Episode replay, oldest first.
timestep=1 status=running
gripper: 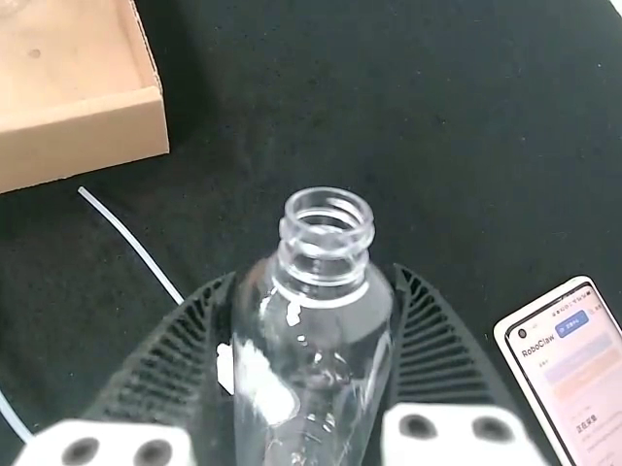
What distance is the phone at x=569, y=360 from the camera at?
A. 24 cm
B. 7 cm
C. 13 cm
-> A. 24 cm
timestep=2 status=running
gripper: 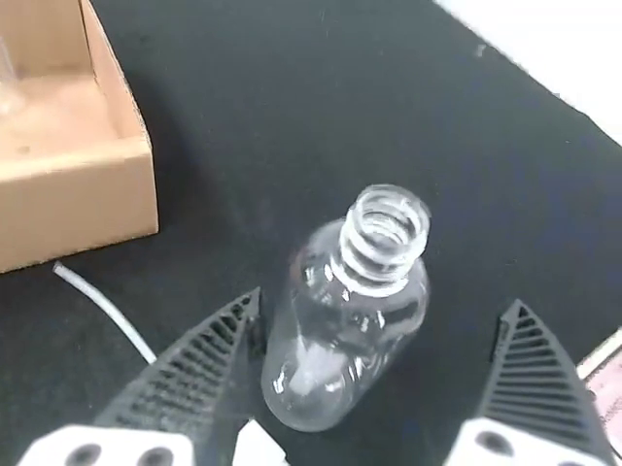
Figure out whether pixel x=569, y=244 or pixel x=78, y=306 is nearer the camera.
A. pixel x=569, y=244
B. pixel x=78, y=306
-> B. pixel x=78, y=306
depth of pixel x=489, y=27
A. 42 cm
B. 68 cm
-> A. 42 cm
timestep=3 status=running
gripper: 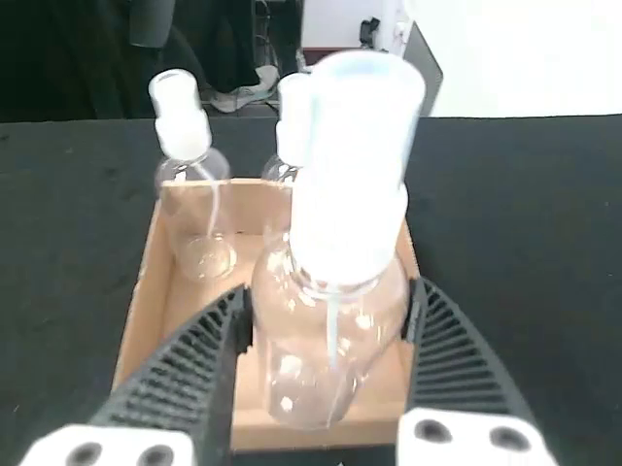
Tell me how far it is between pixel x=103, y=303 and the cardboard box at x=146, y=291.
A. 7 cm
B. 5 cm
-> B. 5 cm
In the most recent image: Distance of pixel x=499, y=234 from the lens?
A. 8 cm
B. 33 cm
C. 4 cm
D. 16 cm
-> B. 33 cm
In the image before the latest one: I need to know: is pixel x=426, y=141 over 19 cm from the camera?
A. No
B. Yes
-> B. Yes
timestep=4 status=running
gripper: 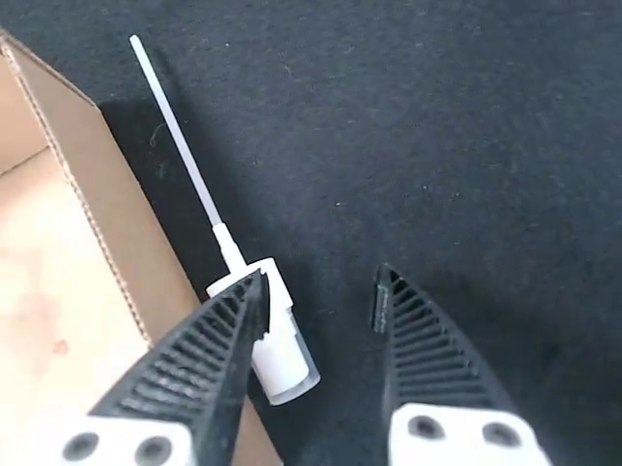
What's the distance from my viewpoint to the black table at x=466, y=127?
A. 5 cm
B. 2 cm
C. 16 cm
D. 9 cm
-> C. 16 cm
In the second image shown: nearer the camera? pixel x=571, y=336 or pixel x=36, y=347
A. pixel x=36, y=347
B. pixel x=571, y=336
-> A. pixel x=36, y=347
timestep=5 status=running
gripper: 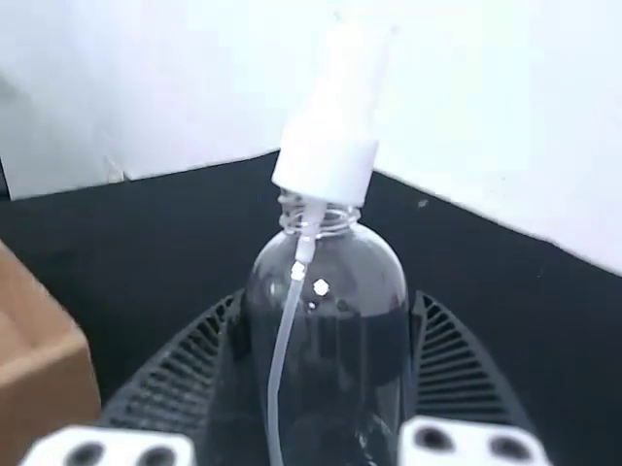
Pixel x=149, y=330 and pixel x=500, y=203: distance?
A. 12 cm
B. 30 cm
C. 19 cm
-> B. 30 cm
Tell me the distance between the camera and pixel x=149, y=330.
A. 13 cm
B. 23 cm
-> B. 23 cm
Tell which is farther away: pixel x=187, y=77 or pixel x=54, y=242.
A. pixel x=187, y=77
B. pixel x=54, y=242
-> A. pixel x=187, y=77
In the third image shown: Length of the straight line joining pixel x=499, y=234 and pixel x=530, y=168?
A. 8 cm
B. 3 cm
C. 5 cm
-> A. 8 cm
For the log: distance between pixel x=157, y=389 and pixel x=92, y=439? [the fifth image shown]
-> 2 cm.
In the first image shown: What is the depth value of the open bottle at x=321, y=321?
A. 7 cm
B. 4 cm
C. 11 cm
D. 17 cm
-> C. 11 cm
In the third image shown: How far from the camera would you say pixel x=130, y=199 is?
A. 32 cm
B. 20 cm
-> A. 32 cm
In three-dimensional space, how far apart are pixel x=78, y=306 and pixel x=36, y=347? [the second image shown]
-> 2 cm.
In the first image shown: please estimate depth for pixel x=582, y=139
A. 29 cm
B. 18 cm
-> A. 29 cm
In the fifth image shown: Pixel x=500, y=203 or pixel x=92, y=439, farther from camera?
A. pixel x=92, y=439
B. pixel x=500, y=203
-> B. pixel x=500, y=203
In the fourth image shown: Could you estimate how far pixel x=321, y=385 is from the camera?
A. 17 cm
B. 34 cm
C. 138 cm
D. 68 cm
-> A. 17 cm
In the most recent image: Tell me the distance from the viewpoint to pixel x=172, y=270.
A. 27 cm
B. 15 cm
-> A. 27 cm
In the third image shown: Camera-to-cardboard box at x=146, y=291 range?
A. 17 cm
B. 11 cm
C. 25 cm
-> C. 25 cm
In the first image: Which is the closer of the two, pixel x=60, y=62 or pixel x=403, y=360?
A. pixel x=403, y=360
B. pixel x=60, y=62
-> A. pixel x=403, y=360
